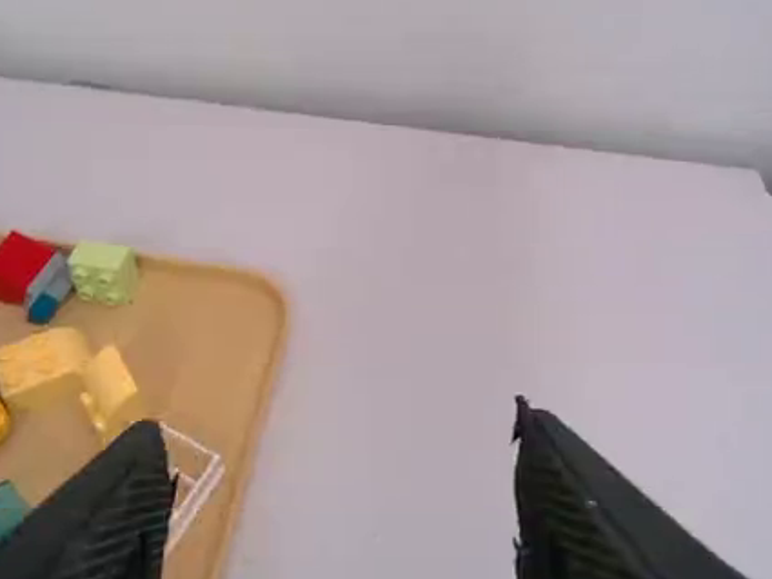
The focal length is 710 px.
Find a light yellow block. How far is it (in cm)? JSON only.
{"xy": [39, 369], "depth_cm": 36.9}
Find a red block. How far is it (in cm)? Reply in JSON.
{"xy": [19, 260], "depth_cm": 42.0}
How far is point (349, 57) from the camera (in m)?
0.557
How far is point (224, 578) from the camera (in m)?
0.319
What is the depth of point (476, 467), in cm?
36.0
